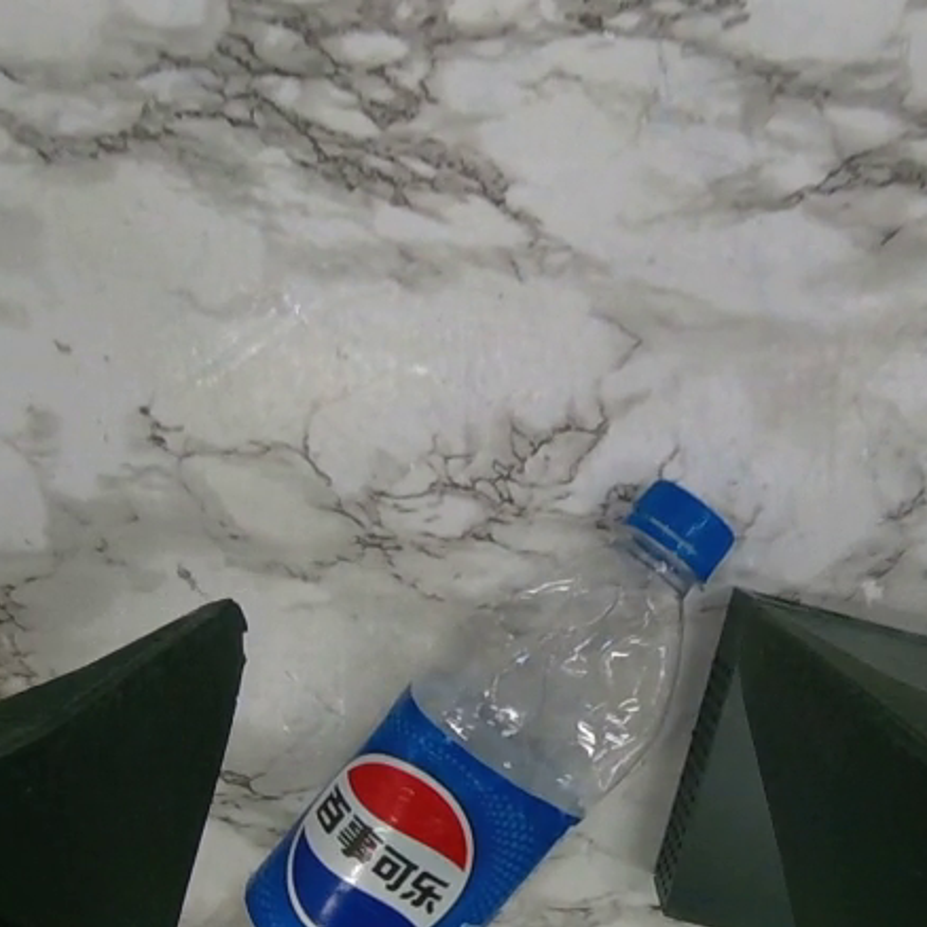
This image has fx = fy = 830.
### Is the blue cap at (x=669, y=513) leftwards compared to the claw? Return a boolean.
false

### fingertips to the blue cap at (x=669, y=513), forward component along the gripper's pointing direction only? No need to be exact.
The blue cap at (x=669, y=513): 7 cm.

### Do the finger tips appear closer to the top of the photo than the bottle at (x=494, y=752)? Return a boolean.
True.

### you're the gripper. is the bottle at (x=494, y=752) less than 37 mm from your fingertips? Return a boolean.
false

